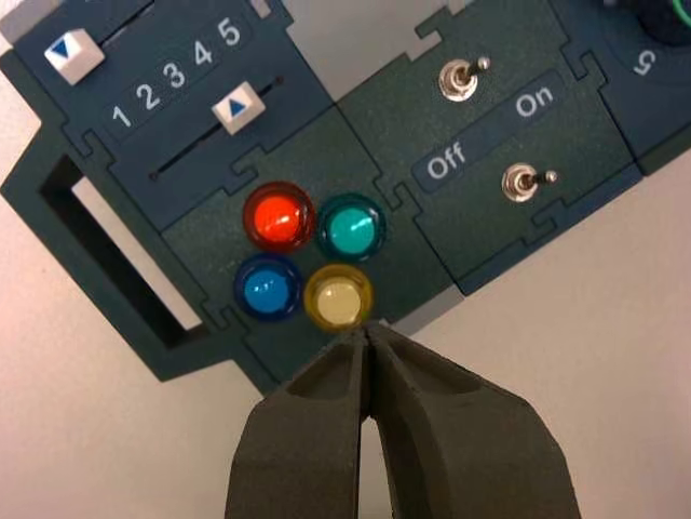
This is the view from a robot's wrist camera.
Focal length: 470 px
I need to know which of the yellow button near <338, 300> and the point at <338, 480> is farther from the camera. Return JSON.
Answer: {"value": "yellow button near <338, 300>"}
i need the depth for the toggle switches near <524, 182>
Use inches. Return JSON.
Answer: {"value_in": 8.2}
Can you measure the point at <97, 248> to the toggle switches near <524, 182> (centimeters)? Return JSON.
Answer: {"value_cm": 20.0}
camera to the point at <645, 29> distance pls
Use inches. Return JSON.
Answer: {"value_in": 7.9}
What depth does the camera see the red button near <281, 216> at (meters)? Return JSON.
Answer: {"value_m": 0.202}
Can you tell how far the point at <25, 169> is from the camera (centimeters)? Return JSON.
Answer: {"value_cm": 20.1}
